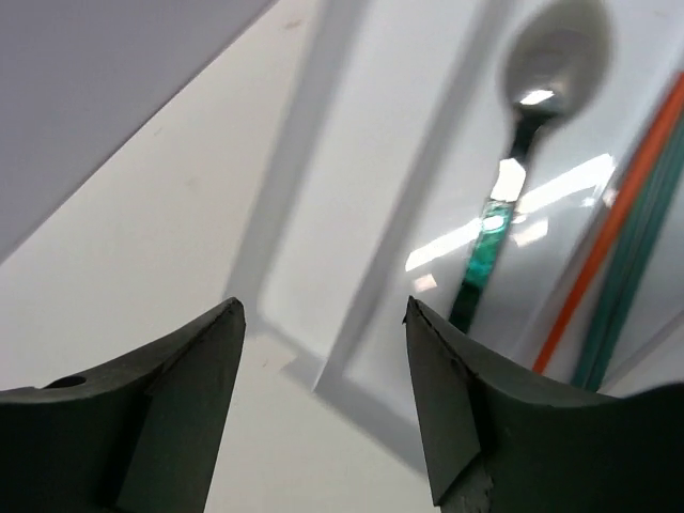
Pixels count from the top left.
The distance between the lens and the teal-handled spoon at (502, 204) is 219 millimetres.
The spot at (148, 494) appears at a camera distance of 79 millimetres.
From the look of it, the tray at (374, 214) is 255 millimetres from the camera.
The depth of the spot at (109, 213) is 379 millimetres.
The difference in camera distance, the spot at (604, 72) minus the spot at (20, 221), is -233 millimetres.
